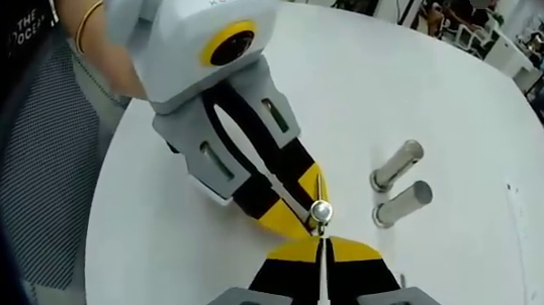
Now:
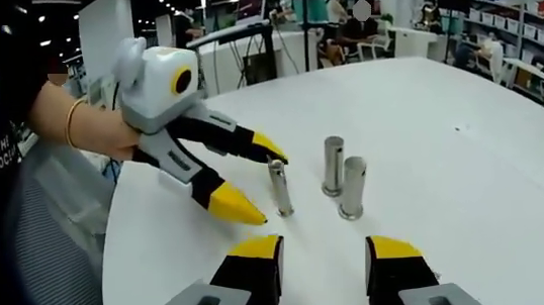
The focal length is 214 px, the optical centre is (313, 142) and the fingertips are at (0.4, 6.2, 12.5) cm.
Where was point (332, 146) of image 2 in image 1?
[409, 155]
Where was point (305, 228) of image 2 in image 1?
[336, 215]
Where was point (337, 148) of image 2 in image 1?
[412, 159]
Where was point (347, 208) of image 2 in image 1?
[382, 215]
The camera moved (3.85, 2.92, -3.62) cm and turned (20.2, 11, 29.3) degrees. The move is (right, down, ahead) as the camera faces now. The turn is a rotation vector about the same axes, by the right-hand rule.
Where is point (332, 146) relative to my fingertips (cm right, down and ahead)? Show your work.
In image 1: (409, 155)
Lens distortion: too large to triangulate
Estimated depth ≈ 20.0 cm
Right of the camera = (x − centre x) × depth / focal length = (332 − 313) × 20.0 / 214 = 1.8 cm
Down from the camera = (y − centre y) × depth / focal length = (146 − 142) × 20.0 / 214 = 0.4 cm
From the fingertips = (right, down, depth) − fingertips = (1.8, 0.4, 20.0) − (0.4, 6.2, 12.5) = (1.4, -5.8, 7.5) cm
Between the fingers? no
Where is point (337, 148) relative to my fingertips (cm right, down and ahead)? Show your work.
In image 1: (412, 159)
Lens distortion: too large to triangulate
Estimated depth ≈ 20.0 cm
Right of the camera = (x − centre x) × depth / focal length = (337 − 313) × 20.0 / 214 = 2.2 cm
Down from the camera = (y − centre y) × depth / focal length = (148 − 142) × 20.0 / 214 = 0.6 cm
From the fingertips = (right, down, depth) − fingertips = (2.2, 0.6, 20.0) − (0.4, 6.2, 12.5) = (1.8, -5.6, 7.5) cm
Between the fingers? no
